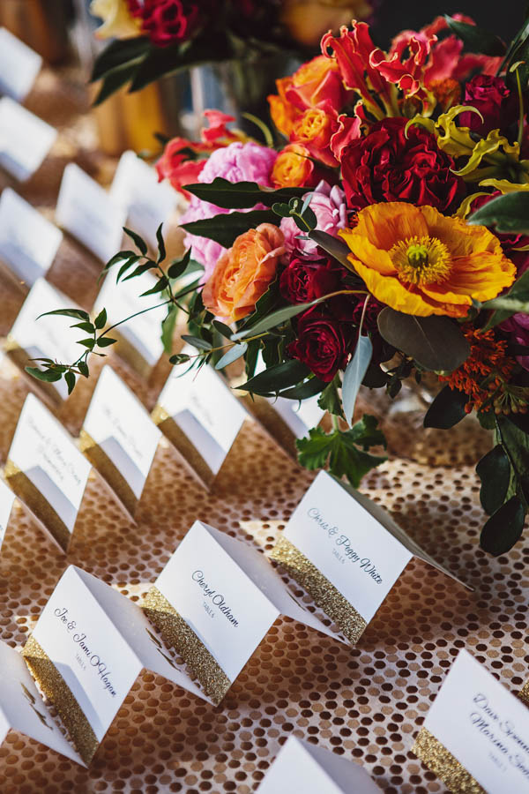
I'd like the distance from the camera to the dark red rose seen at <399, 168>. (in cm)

75.7 centimeters

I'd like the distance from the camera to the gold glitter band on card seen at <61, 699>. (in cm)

78.9 centimeters

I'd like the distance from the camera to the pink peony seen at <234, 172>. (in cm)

83.9 centimeters

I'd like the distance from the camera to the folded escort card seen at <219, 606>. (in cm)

80.7 centimeters

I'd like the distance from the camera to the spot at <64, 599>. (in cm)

81.2 centimeters

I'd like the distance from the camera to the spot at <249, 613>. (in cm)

79.1 centimeters

